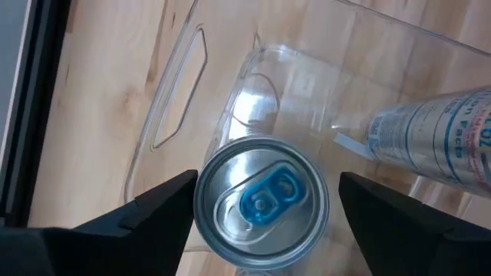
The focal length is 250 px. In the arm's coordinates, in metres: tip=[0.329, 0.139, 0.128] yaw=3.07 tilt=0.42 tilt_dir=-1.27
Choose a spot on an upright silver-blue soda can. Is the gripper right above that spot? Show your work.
Upright silver-blue soda can: at (261, 203)
Going straight down, the gripper lands at: (270, 183)
Gap right in the image ≈ -0.003 m
Gap up in the image ≈ -0.006 m
Image right, in the arm's axes = (cos(yaw), sin(yaw)) = (cos(3.07), sin(3.07)) = (-0.997, 0.072)
Image up, in the arm's axes = (-sin(yaw), cos(yaw)) = (-0.072, -0.997)
Move = gap right × image right + gap up × image up = -0.003 × (-0.997, 0.072) + (-0.006) × (-0.072, -0.997) = (0.003, 0.006) m
Goal = tip + move = (0.329, 0.139) + (0.003, 0.006) = (0.332, 0.145) m
Length of the move = √(0.003² + 0.006²) = 0.007 m
Lined up (within 0.02 m)? 0.007 < 0.02, so yes
